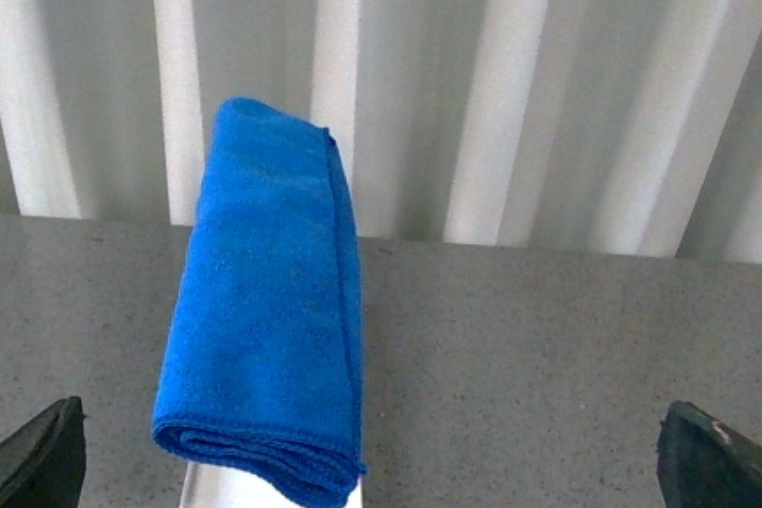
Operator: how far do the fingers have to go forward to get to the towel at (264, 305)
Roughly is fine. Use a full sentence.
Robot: Along where the gripper points, the separation between its tips and the towel at (264, 305) is 0.22m.
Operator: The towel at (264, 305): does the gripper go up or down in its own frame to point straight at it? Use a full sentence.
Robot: To aim directly at the towel at (264, 305), the end effector must shift, in its own frame, down.
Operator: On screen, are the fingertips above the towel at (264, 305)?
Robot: No.
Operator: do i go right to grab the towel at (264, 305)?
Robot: no
